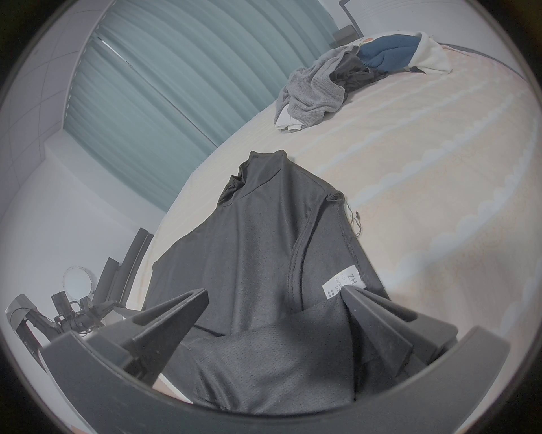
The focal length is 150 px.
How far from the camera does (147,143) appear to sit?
133.2 cm

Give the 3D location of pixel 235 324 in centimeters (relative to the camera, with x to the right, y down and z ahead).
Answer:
(-3.6, 10.9, 12.6)

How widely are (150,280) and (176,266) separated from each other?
0.29 m

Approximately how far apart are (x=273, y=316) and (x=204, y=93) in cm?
168.6

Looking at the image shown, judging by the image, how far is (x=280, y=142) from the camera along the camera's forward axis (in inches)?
12.91

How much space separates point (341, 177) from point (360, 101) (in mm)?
228

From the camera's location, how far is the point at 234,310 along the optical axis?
0.14 m

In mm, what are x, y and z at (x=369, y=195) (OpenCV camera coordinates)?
(96, -21, 124)

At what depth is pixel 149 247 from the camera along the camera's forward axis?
802mm

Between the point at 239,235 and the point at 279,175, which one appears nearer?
the point at 239,235

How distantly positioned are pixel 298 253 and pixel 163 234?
0.78 meters

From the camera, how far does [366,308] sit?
0.195 ft

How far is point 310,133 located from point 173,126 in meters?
1.71

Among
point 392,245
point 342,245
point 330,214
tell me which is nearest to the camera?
point 392,245

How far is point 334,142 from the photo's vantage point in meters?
0.20

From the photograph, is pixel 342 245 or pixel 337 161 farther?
pixel 337 161

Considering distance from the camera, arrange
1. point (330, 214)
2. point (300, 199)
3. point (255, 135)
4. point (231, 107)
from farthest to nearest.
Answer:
point (231, 107)
point (255, 135)
point (300, 199)
point (330, 214)

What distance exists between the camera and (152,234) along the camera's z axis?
190.6cm

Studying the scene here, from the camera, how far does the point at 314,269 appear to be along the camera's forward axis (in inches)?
4.75

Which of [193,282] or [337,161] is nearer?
[337,161]

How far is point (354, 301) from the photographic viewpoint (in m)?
0.07

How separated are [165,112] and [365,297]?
1938mm

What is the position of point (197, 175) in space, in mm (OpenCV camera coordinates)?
(-546, -312, 1000)
